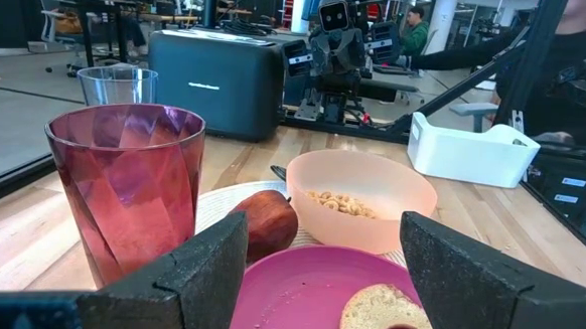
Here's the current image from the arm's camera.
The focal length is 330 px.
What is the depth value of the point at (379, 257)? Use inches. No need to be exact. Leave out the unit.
12
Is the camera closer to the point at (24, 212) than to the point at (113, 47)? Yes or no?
yes
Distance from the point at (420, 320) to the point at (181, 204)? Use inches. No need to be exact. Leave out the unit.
8
